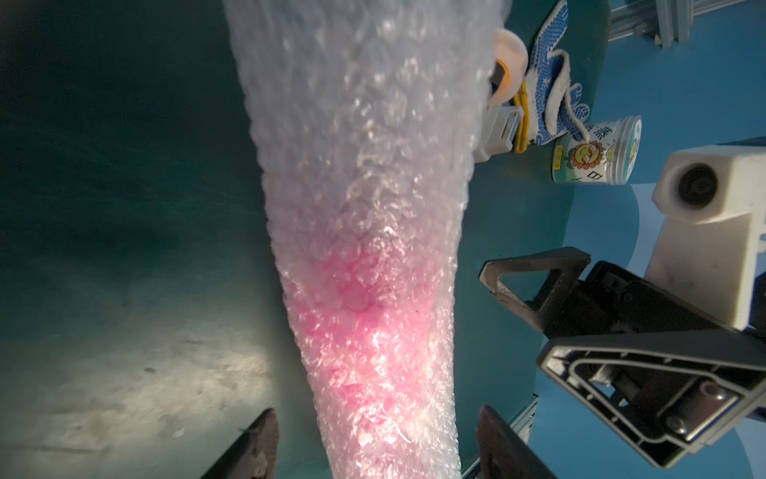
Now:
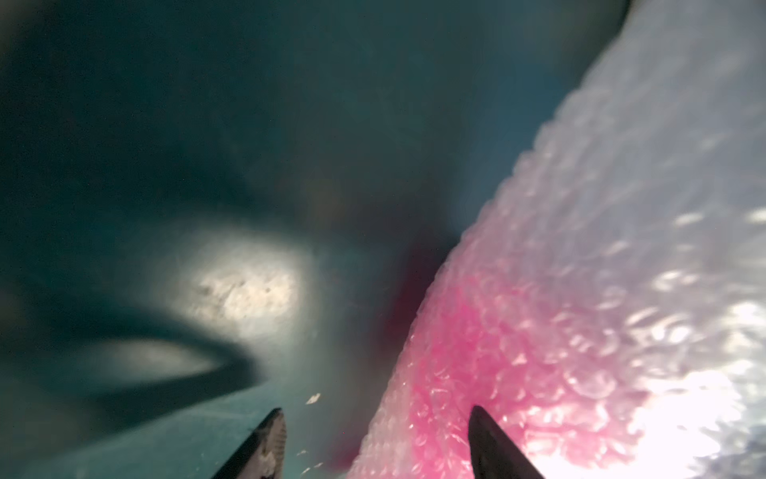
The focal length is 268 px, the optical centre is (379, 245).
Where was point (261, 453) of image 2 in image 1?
on the gripper
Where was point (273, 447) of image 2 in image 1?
on the gripper
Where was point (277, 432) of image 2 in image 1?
on the gripper
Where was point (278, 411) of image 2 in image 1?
on the gripper
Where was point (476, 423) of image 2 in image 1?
on the gripper
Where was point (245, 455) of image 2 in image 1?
on the gripper
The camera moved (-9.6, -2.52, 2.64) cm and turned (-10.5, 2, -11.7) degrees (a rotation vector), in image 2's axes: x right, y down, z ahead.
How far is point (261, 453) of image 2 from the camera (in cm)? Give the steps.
In image 1: it moves with the camera, so can't triangulate
Estimated depth ≈ 7.2 cm
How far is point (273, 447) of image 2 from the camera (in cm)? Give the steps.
In image 1: it moves with the camera, so can't triangulate
Estimated depth ≈ 7.9 cm
